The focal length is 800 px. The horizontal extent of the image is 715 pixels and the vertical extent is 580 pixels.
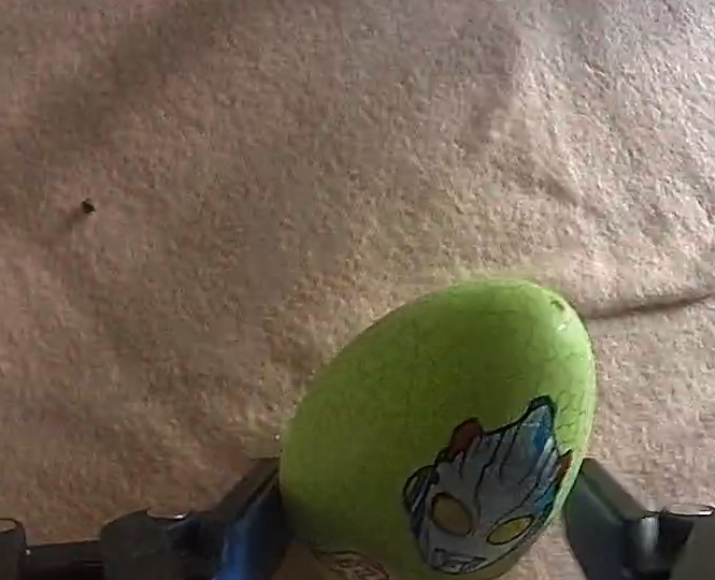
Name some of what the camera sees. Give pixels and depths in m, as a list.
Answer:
- green cracked-pattern toy egg [440,440]: 0.101 m
- beige blanket [234,32]: 0.148 m

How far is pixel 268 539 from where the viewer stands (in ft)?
0.37

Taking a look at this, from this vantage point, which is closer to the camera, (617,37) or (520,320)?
(520,320)

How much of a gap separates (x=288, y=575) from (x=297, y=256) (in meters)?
0.06

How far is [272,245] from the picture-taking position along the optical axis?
5.61 inches

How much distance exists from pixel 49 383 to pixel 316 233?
5.5 cm

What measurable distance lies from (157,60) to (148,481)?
77 millimetres

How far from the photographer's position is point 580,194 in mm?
149

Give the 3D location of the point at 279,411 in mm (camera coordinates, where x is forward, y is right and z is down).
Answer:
(138, -14, 21)

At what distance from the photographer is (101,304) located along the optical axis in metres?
0.14

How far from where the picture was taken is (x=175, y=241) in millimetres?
141

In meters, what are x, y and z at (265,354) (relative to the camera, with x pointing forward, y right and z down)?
(0.139, -0.016, 0.011)

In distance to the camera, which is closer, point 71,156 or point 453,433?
point 453,433

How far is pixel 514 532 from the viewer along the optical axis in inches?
4.14

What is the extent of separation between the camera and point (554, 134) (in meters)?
0.15

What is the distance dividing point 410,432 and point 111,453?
0.06 meters

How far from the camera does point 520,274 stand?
0.14m

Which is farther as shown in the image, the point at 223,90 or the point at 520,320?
the point at 223,90
